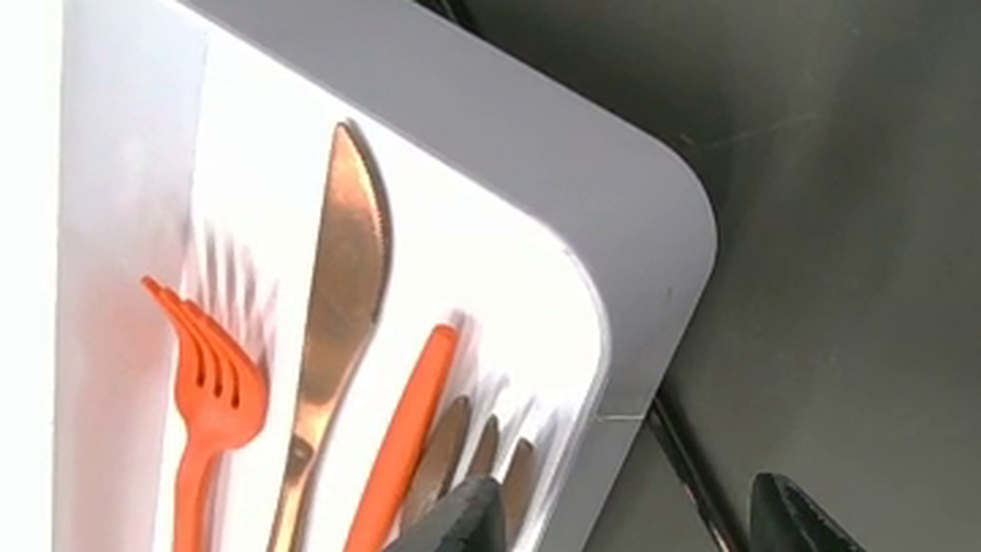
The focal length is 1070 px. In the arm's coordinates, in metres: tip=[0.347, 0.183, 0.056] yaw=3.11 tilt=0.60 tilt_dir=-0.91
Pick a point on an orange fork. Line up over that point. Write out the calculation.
Orange fork: at (221, 384)
Where the gripper would land: (723, 382)
Error right in the image ≈ -0.110 m
Error up in the image ≈ -0.020 m
Image right, in the arm's axes = (cos(yaw), sin(yaw)) = (cos(3.11), sin(3.11)) = (-1.000, 0.032)
Image up, in the arm's axes = (-sin(yaw), cos(yaw)) = (-0.032, -1.000)
Move = error right × image right + error up × image up = -0.110 × (-1.000, 0.032) + (-0.020) × (-0.032, -1.000) = (0.111, 0.016) m
New position = tip + move = (0.347, 0.183) + (0.111, 0.016) = (0.458, 0.199) m
Distance to move = √(0.111² + 0.016²) = 0.112 m
Lined up before moving (within 0.02 m)? 0.112 ≥ 0.02, so no
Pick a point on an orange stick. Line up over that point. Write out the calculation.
Orange stick: at (389, 479)
Where the gripper would land: (723, 382)
Error right in the image ≈ -0.066 m
Error up in the image ≈ -0.031 m
Image right, in the arm's axes = (cos(yaw), sin(yaw)) = (cos(3.11), sin(3.11)) = (-1.000, 0.032)
Image up, in the arm's axes = (-sin(yaw), cos(yaw)) = (-0.032, -1.000)
Move = error right × image right + error up × image up = -0.066 × (-1.000, 0.032) + (-0.031) × (-0.032, -1.000) = (0.067, 0.029) m
New position = tip + move = (0.347, 0.183) + (0.067, 0.029) = (0.414, 0.212) m
Distance to move = √(0.067² + 0.029²) = 0.073 m
Lined up before moving (within 0.02 m)? 0.073 ≥ 0.02, so no
